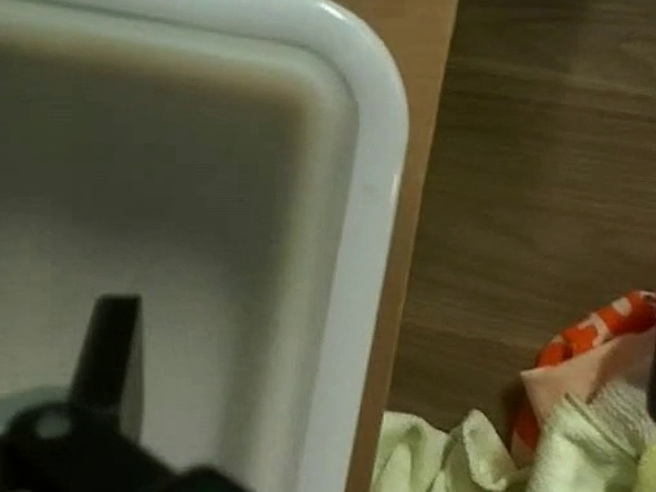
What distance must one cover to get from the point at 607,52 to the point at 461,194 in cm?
12.6

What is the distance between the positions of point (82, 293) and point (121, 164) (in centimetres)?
5.4

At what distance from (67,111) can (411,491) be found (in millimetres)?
380

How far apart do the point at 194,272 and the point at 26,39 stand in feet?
0.361

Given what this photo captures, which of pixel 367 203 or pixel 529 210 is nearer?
pixel 367 203

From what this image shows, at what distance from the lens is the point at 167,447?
1.254 ft

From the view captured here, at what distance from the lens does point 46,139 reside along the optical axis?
1.175 feet

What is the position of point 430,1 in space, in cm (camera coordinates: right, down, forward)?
(3.6, -8.8, 34.7)

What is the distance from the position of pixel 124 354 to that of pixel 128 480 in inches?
1.38

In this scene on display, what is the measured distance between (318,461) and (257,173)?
0.120 meters

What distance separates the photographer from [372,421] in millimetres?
382

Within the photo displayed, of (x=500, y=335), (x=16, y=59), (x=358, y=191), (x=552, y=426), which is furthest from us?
(x=500, y=335)

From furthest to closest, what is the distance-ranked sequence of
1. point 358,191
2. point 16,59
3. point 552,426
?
point 552,426, point 16,59, point 358,191

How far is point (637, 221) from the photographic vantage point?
63.6 cm

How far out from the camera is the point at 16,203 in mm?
364

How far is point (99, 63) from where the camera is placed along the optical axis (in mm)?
351

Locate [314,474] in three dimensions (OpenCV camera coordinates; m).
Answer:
(-0.005, 0.066, 0.283)

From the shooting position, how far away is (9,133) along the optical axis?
14.09 inches

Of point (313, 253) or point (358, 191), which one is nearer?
point (358, 191)

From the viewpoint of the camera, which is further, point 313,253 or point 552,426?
point 552,426

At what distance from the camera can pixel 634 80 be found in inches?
24.47

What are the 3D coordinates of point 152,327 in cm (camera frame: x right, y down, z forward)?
(-6.9, 3.2, 37.3)

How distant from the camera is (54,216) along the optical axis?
0.364 meters
